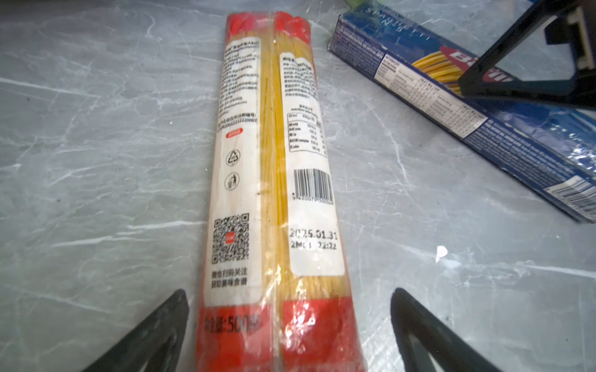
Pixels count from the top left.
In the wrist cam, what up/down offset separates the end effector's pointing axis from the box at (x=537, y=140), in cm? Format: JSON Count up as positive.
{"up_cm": 4.3}

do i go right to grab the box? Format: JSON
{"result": true}

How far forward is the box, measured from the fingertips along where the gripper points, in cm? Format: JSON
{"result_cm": 9.2}

